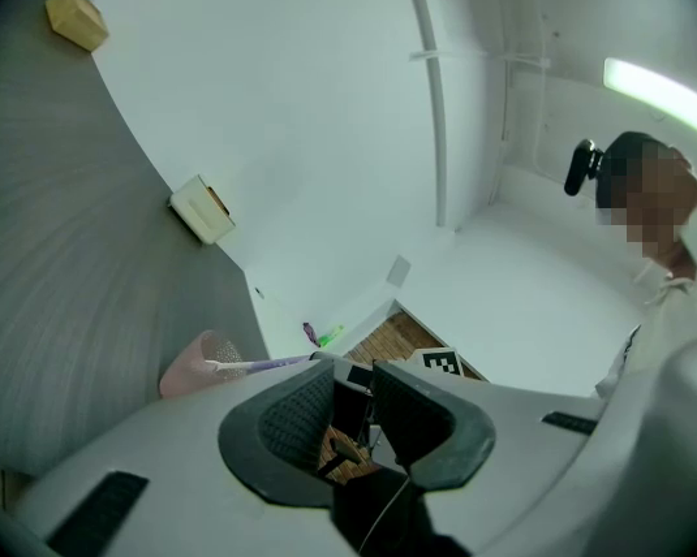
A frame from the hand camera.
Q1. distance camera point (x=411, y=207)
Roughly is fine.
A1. That's 115 cm.

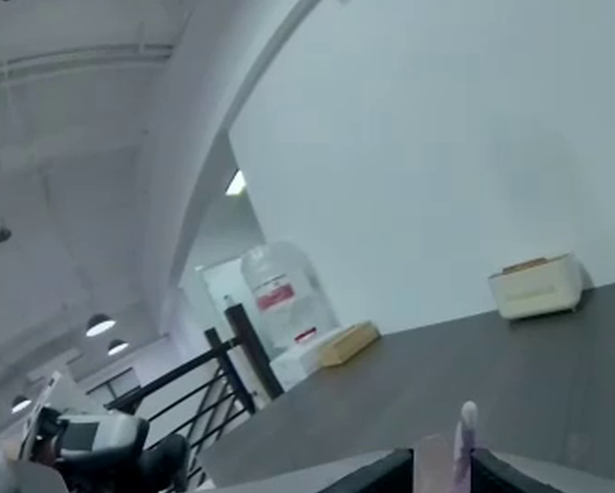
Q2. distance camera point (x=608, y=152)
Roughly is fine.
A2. That's 37 cm.

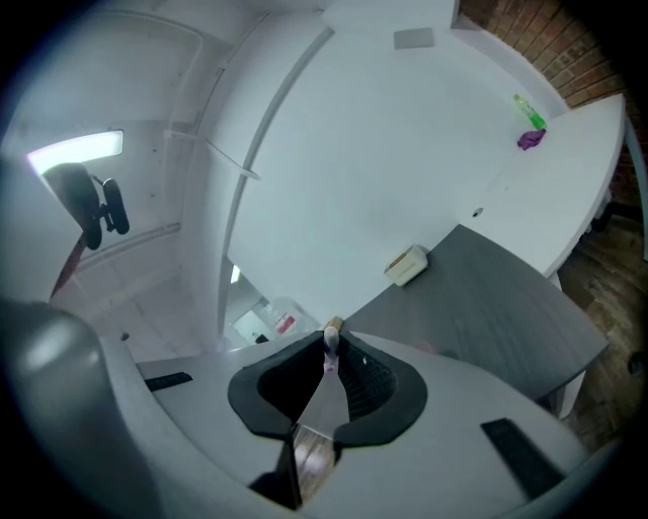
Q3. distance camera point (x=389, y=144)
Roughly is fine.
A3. That's 61 cm.

